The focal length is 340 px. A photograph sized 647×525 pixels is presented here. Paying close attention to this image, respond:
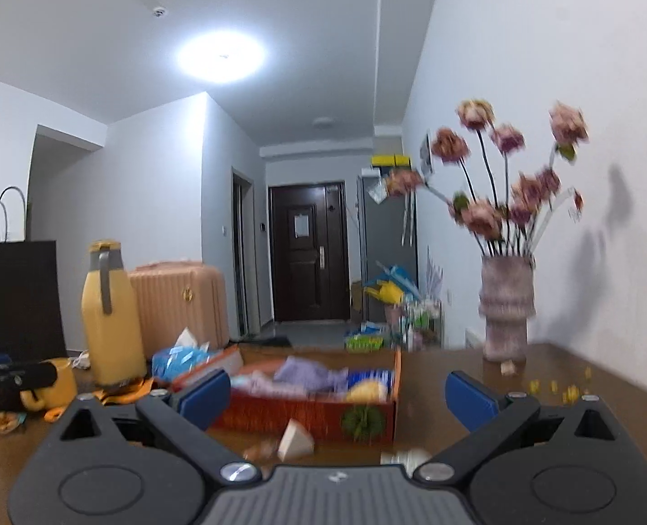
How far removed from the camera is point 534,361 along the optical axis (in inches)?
24.54

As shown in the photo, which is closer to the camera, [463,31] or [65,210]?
[463,31]

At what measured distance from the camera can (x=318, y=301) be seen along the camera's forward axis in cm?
511.2

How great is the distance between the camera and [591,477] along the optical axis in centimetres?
3.8

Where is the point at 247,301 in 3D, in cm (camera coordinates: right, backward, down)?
(-97.9, -422.9, 49.1)

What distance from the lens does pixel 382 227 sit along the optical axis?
3.280 metres

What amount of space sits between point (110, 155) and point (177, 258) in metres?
1.567

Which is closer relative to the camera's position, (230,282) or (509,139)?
(509,139)

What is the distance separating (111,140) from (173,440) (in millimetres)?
4139

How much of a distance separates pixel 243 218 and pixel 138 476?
4405mm

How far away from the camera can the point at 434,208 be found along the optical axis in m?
2.360

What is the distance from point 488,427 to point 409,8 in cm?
240.7

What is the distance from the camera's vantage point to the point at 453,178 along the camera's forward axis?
5.870 ft

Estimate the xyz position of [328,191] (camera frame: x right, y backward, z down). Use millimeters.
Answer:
(67, -5085, -1084)

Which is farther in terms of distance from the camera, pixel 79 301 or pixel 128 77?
pixel 79 301

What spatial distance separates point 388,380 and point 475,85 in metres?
1.320

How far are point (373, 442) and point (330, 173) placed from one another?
16.242 feet

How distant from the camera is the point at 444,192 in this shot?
6.722 ft

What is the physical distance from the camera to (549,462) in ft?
0.153

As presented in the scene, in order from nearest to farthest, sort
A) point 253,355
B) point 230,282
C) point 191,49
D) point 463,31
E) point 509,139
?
point 509,139, point 253,355, point 463,31, point 191,49, point 230,282

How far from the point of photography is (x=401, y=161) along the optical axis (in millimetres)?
3347

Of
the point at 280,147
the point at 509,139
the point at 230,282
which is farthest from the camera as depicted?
the point at 280,147

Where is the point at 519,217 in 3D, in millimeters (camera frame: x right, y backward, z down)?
(381, -578, -95)
